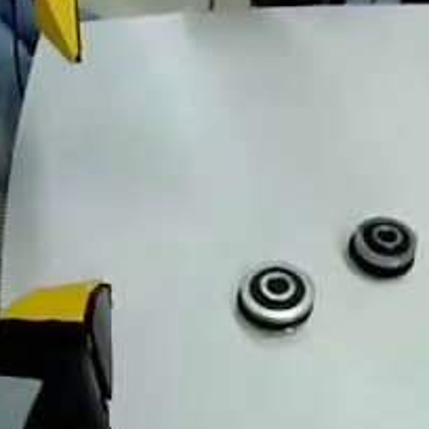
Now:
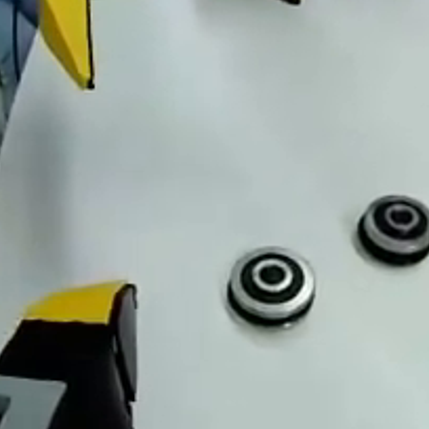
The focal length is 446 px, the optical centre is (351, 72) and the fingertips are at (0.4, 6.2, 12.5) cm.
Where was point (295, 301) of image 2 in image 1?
[297, 309]
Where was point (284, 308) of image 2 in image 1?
[288, 314]
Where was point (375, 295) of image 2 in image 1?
[364, 306]
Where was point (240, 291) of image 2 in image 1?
[249, 299]
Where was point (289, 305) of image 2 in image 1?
[292, 313]
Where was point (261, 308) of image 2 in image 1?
[268, 314]
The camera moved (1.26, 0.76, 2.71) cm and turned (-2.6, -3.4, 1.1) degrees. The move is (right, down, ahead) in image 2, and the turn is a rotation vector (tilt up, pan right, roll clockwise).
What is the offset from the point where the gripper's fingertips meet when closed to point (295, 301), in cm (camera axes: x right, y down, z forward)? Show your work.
Match in image 1: (297, 309)
Lens distortion: noticeable, but triangulation still works here
Without the rotation = (297, 309) rotated by (2.6, 3.4, -1.1) degrees = (329, 283)
Parallax in x = 329 - 295 = 34 px
Pixels from centre = 329 - 351 = -22 px
Depth = (focal length * move right - pixels from centre * move ahead) / parallax = (446 * 1.26 - (-22) * 2.71) / 34 = (561.96 - (-59.62)) / 34 = 621.58 / 34 = 18.3 cm
Right of the camera: about -2.5 cm
Down from the camera: about 10.4 cm
Offset = (right, down, depth) - fingertips = (-2.5, 10.4, 18.3) - (0.4, 6.2, 12.5) = (-2.9, 4.2, 5.8) cm
Would closing now pinch that exact spot? no
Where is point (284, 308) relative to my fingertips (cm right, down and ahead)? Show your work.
Match in image 1: (288, 314)
Lens distortion: noticeable, but triangulation still works here
Without the rotation = (288, 314) rotated by (2.6, 3.4, -1.1) degrees = (320, 288)
Parallax in x = 320 - 284 = 36 px
Pixels from centre = 320 - 351 = -31 px
Depth = (focal length * move right - pixels from centre * move ahead) / parallax = (446 * 1.26 - (-31) * 2.71) / 36 = (561.96 - (-84.01)) / 36 = 645.97 / 36 = 17.9 cm
Right of the camera: about -3.0 cm
Down from the camera: about 10.6 cm
Offset = (right, down, depth) - fingertips = (-3.0, 10.6, 17.9) - (0.4, 6.2, 12.5) = (-3.4, 4.4, 5.4) cm
Would closing now pinch that exact spot? no
